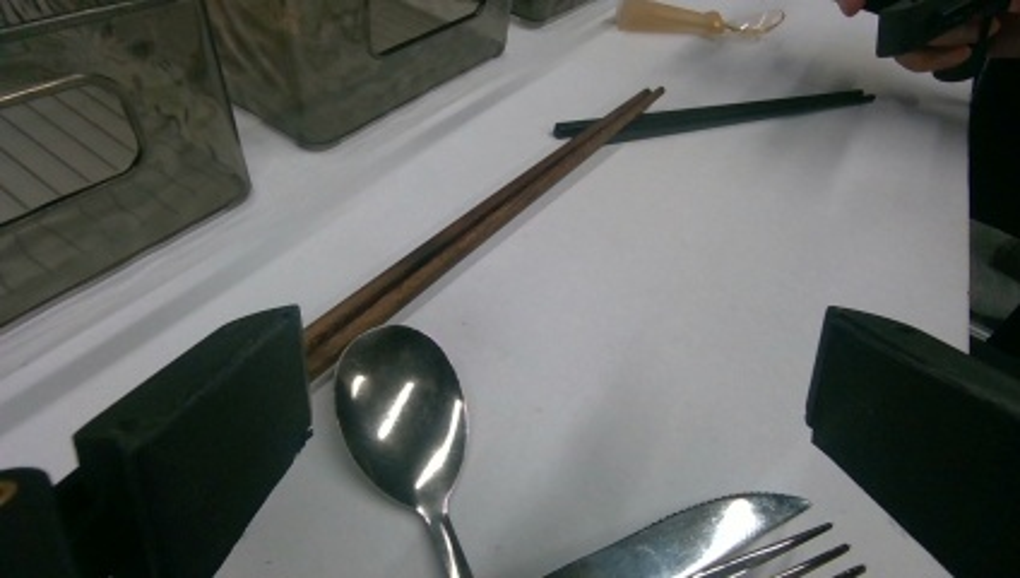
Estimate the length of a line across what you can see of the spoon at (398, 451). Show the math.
Real size ≈ 3.0 cm
Edges: (350, 451), (465, 451)
Size in pixels = 465 - 350 = 115 px
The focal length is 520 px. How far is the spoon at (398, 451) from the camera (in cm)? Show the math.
Depth = focal length · real size / size in pixels = 520 · 3.0 / 115 = 13.6 cm
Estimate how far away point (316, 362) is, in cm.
15.7
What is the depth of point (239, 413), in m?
0.066
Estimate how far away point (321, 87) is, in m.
0.208
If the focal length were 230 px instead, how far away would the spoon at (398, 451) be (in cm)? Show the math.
Depth = focal length · real size / size in pixels = 230 · 3.0 / 115 = 6.0 cm
